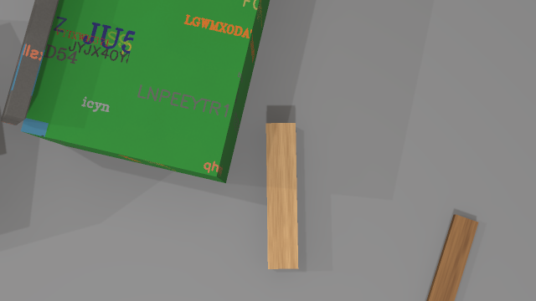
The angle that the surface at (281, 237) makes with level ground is 0°.
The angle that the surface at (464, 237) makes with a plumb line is 90°.
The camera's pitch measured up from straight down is 6°.
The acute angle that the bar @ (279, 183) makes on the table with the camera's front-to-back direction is 1°.
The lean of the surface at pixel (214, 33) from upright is 90°.
